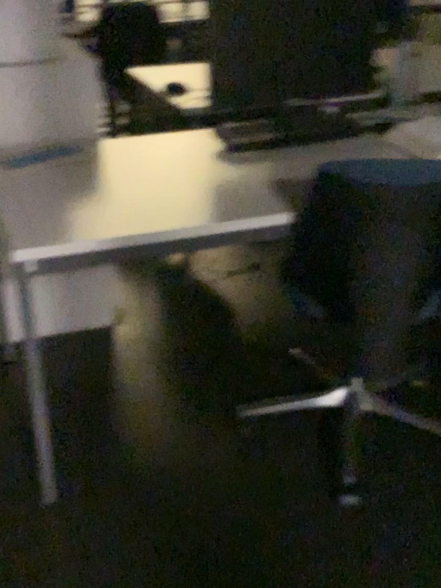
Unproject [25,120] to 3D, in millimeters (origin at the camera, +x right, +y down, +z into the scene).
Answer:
(-616, -548, 2431)

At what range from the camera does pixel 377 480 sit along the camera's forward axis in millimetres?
2103

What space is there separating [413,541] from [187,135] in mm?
1360

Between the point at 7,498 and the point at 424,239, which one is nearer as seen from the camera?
the point at 424,239

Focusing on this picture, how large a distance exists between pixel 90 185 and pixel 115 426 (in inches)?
28.8

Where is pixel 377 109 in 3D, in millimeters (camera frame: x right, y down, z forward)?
(507, -594, 2537)

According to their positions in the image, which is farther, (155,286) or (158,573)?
(155,286)

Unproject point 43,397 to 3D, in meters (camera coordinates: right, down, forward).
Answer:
(-0.56, 0.33, 2.42)

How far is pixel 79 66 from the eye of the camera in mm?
2440

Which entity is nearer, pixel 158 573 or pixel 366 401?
pixel 158 573

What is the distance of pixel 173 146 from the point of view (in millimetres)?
2361

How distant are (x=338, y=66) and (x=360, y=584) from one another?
154cm

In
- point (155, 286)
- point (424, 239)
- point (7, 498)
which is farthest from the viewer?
point (155, 286)

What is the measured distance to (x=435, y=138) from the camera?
232cm

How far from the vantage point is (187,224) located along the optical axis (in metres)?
1.84

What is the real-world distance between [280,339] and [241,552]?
102 cm

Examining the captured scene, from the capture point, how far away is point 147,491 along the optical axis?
206 centimetres

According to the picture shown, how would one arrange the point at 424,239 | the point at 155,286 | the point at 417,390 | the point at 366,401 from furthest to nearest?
the point at 155,286
the point at 417,390
the point at 366,401
the point at 424,239

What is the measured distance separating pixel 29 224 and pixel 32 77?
83cm

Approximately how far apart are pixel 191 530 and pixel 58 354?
961 millimetres

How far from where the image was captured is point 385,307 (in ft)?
6.16

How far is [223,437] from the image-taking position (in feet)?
7.45

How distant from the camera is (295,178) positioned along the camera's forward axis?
2.09 meters
